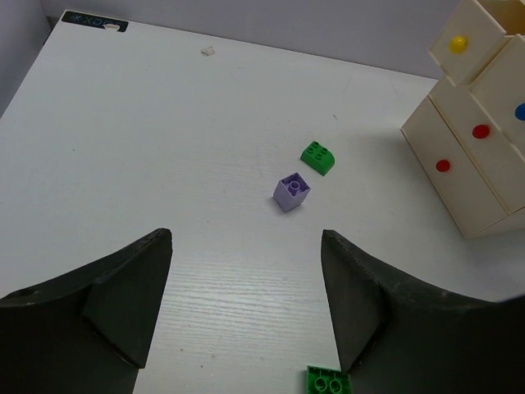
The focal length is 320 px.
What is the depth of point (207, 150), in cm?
48.3
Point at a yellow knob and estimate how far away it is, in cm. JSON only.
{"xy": [458, 43], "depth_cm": 38.4}
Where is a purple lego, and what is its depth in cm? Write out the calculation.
Position in the image: (292, 189)
Edges: (277, 202), (304, 181)
Apparent span = √((304 - 277)² + (202 - 181)²) = 34 px
Real span ≈ 4.6 cm
Distance = focal length × real span / apparent span = 320 × 4.6 / 34 = 43.3 cm
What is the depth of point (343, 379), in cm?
34.1
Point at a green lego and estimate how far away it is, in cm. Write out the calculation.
Position in the image: (316, 155)
Edges: (306, 148), (330, 167)
Apparent span = √((330 - 306)² + (167 - 148)²) = 31 px
Real span ≈ 4.7 cm
Distance = focal length × real span / apparent span = 320 × 4.7 / 31 = 48.5 cm
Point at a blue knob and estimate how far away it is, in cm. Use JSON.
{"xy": [520, 110], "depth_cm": 34.0}
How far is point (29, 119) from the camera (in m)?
0.455
